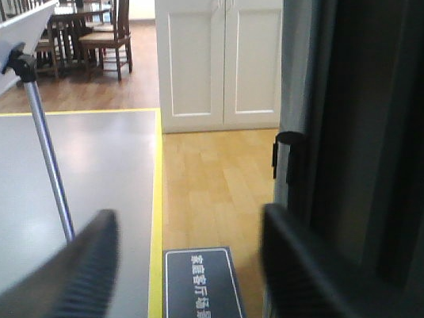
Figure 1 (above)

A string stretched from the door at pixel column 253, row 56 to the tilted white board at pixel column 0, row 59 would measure 228 centimetres.
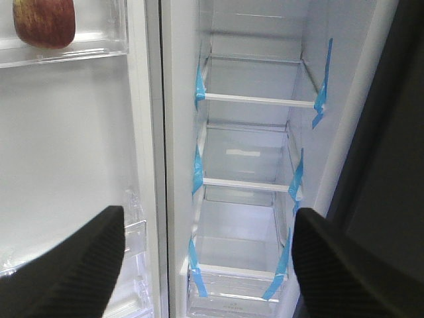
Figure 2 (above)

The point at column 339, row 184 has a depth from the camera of 66 centimetres.
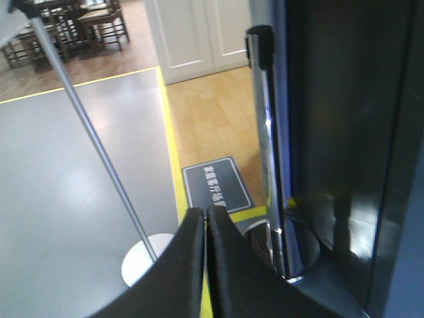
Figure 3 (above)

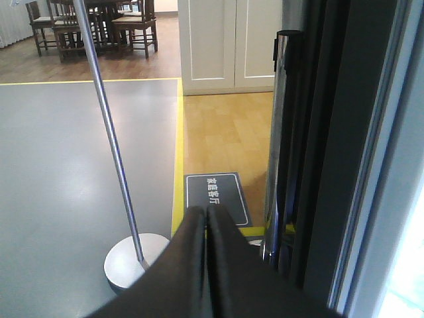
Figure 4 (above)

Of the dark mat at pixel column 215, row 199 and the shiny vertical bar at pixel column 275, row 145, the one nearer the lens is the shiny vertical bar.
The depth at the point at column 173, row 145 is 215 centimetres.
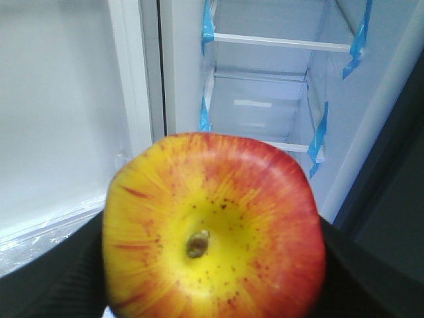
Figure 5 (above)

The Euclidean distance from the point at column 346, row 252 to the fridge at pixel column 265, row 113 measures 99 centimetres.
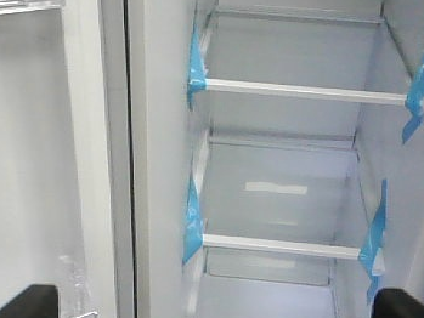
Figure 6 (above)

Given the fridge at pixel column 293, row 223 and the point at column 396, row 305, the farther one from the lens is the fridge at pixel column 293, row 223.
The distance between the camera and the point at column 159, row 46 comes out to 60 centimetres.
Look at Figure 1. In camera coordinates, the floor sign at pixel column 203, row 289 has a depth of 160 centimetres.
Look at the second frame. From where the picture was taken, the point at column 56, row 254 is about 8 centimetres away.
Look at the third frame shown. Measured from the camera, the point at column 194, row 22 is 274 centimetres away.
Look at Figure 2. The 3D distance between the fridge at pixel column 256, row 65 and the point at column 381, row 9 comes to 51 centimetres.
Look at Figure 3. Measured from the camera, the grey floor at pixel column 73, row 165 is 205 centimetres away.
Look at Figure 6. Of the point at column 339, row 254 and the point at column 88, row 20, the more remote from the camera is the point at column 339, row 254.
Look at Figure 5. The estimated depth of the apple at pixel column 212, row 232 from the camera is 8 centimetres.
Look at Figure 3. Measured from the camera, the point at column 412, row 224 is 67 centimetres away.
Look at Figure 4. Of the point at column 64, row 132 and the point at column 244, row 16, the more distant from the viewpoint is the point at column 244, row 16.
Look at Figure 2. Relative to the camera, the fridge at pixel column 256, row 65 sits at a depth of 100 centimetres.
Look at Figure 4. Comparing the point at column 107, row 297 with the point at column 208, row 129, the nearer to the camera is the point at column 107, row 297.
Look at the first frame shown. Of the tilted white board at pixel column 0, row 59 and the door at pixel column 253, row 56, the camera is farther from the door.
